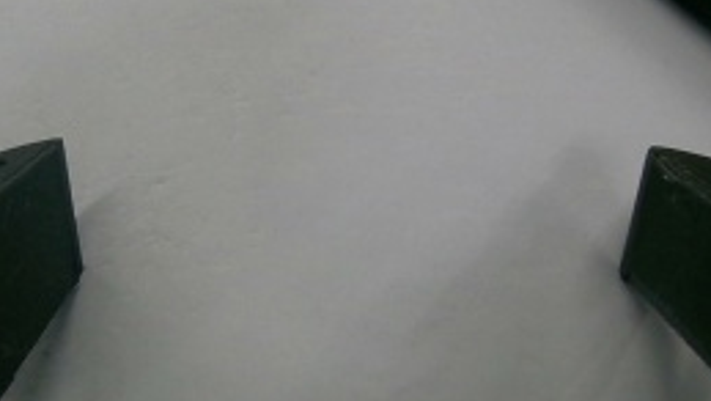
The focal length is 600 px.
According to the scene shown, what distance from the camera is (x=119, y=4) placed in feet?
0.386

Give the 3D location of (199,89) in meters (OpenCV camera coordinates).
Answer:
(-0.030, -0.021, 0.112)

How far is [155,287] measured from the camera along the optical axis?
0.096 m

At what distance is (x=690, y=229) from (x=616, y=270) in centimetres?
2.8

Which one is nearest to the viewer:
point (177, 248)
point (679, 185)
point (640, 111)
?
point (679, 185)

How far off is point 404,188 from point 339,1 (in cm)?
4.4

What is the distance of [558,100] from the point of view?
0.389 ft

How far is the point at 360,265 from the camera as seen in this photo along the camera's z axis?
101mm

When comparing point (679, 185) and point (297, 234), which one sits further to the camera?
point (297, 234)

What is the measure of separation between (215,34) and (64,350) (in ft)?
0.213

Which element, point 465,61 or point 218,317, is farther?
point 465,61

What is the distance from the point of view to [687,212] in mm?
79

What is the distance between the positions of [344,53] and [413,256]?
0.043 m

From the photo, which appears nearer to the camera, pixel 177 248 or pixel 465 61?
pixel 177 248

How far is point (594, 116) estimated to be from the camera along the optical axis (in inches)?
4.64

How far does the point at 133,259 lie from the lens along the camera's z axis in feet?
0.321

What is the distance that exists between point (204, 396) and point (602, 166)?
0.081 meters

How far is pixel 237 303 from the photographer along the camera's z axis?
97 millimetres

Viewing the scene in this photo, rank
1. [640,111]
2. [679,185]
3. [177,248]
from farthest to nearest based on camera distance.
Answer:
[640,111], [177,248], [679,185]

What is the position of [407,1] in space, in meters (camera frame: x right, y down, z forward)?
(0.011, -0.042, 0.125)

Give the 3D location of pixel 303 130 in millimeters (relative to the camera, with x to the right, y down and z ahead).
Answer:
(-10, -13, 110)

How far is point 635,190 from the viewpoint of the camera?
11.2 cm

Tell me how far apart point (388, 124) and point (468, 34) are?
0.028m
